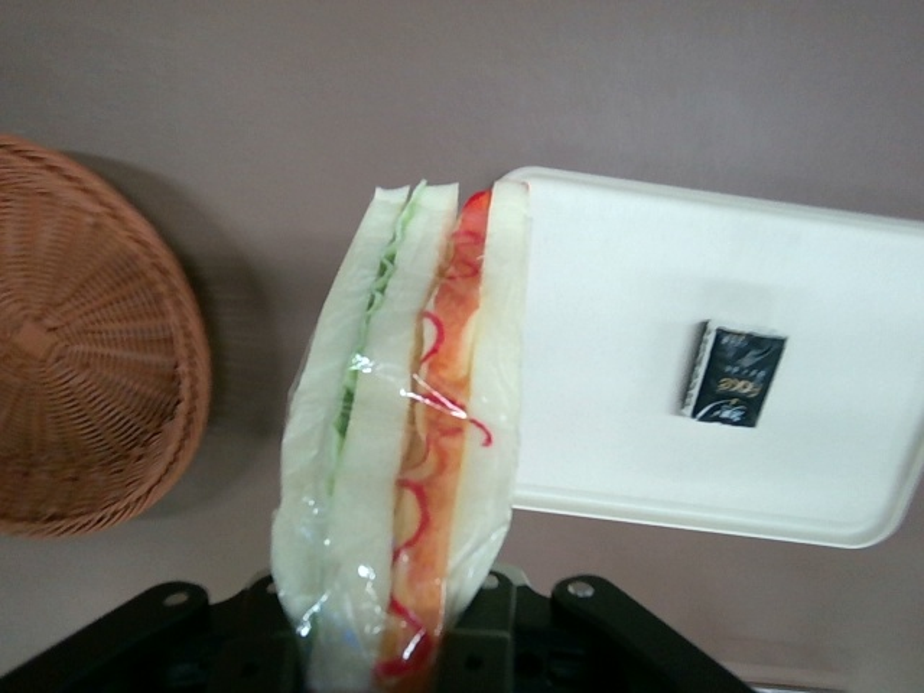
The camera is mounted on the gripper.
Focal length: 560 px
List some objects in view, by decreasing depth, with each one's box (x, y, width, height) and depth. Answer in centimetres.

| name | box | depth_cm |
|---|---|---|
| brown wicker basket | [0, 136, 211, 401] | 43.0 |
| white tray | [507, 169, 417, 378] | 42.0 |
| small black box | [681, 321, 104, 106] | 41.3 |

